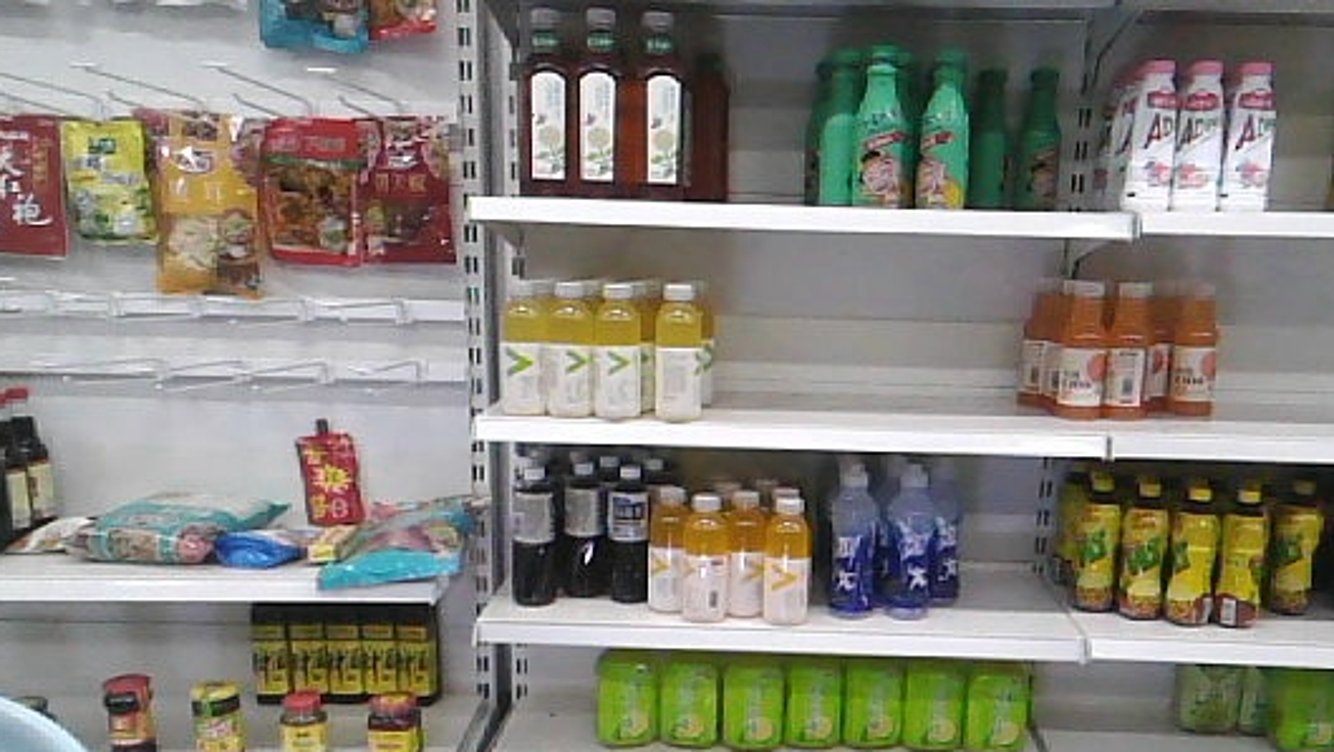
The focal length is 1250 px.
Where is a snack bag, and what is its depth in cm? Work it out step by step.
Pixel: (407, 180)
Edge pixels: (408, 117), (408, 261)
Span in the image = 261 - 117 = 144 px
Real span ≈ 21.7 cm
Distance = focal length × real span / span in the image = 1250 × 21.7 / 144 = 188.4 cm
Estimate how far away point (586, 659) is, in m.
2.111
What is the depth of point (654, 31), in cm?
162.9
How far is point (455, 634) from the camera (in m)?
2.094
